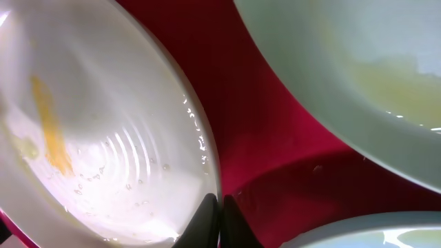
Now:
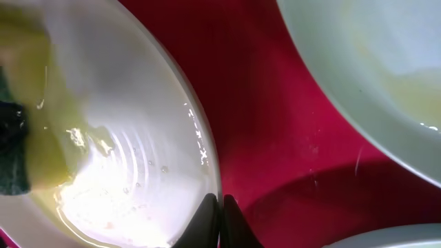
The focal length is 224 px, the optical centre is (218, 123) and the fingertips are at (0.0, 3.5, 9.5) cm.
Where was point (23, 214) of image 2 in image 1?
[27, 199]
